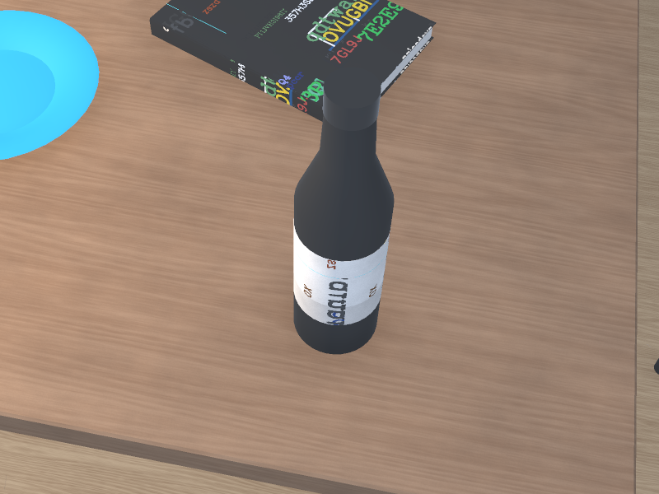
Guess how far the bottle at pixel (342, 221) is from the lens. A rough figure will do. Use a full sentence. The distance between the lens and the bottle at pixel (342, 221) is 55 centimetres.
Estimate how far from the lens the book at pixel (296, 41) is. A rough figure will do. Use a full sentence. From where the picture was taken, the book at pixel (296, 41) is about 82 centimetres away.
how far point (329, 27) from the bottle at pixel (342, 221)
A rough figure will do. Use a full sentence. From point (329, 27) to the bottle at pixel (342, 221) it is 34 centimetres.
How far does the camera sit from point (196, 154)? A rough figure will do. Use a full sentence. Looking through the camera, point (196, 154) is about 77 centimetres away.
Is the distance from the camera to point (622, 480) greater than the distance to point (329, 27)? No
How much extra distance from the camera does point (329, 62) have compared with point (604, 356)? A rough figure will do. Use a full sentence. Measured from the camera, point (329, 62) sits behind point (604, 356) by 14 centimetres.
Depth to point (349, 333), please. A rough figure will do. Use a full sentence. The distance from the camera to point (349, 333) comes out to 65 centimetres.
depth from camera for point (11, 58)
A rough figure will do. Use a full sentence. Point (11, 58) lies at roughly 82 centimetres from the camera.
